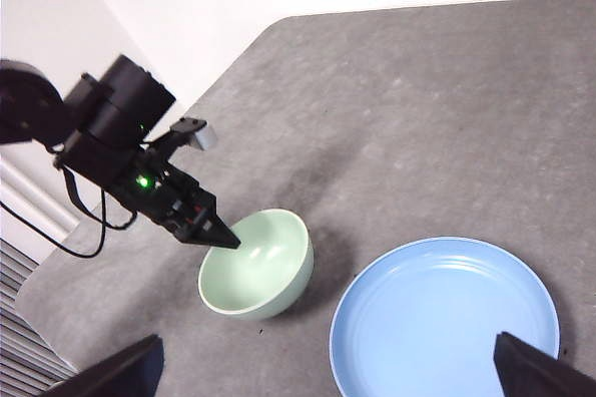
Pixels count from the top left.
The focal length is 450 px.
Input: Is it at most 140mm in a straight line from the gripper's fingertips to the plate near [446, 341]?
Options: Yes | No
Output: No
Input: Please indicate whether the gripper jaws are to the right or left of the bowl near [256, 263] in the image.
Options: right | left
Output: right
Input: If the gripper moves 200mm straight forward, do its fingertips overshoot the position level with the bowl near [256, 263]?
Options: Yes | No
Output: No
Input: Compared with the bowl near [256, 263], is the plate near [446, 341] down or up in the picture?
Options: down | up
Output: down
